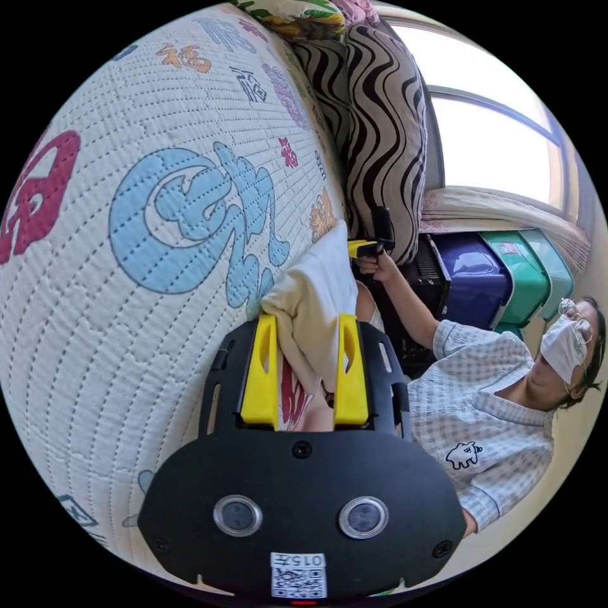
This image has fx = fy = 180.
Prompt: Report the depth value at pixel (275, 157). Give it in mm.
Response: Roughly 192 millimetres.

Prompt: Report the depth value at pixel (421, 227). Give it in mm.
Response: Roughly 886 millimetres.

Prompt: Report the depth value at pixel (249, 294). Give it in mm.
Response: Roughly 169 millimetres.

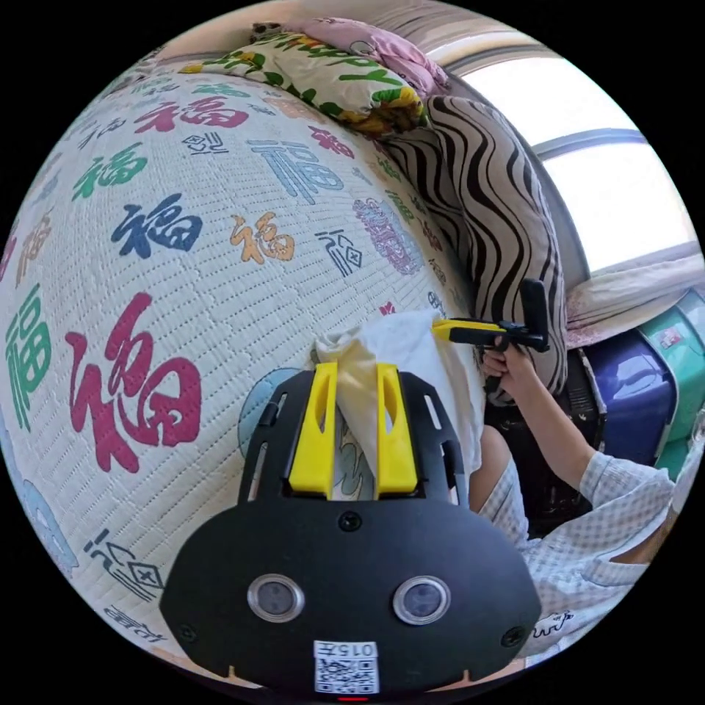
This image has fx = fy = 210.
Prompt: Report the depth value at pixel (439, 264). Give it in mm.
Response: Roughly 578 millimetres.

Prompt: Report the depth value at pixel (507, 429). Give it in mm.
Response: Roughly 638 millimetres.

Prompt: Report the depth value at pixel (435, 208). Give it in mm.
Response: Roughly 683 millimetres.

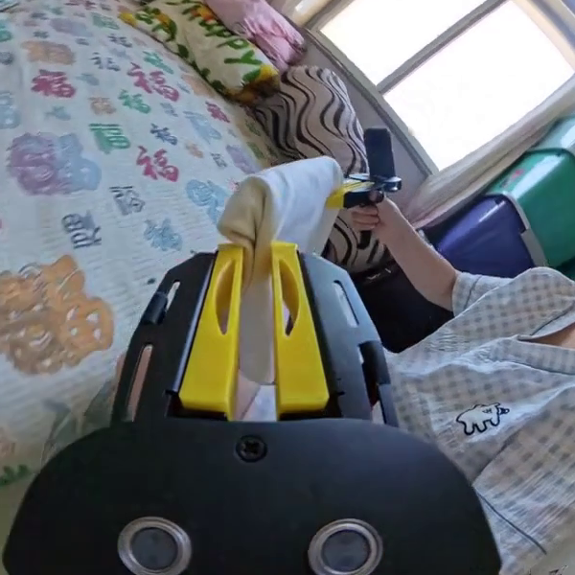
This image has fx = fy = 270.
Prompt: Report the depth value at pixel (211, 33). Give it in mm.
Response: Roughly 1095 millimetres.

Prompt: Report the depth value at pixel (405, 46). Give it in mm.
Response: Roughly 1387 millimetres.

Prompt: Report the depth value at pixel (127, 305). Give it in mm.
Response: Roughly 449 millimetres.

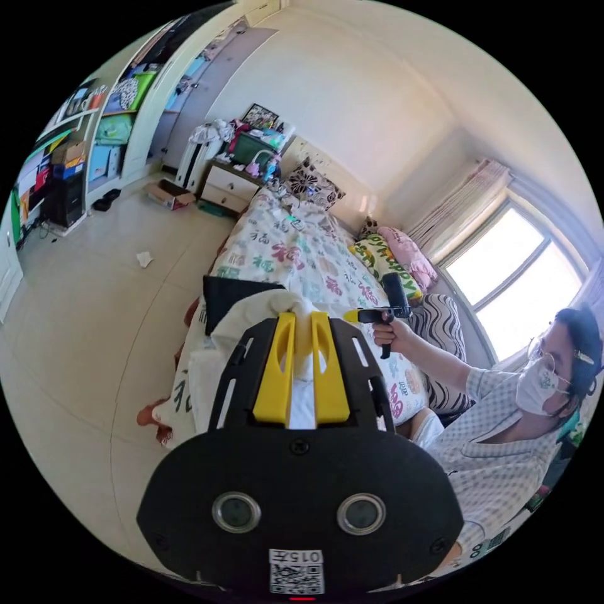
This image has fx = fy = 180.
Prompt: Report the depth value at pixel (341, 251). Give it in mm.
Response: Roughly 1827 millimetres.

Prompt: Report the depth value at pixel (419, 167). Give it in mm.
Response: Roughly 1914 millimetres.

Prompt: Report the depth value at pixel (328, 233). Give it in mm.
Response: Roughly 1951 millimetres.

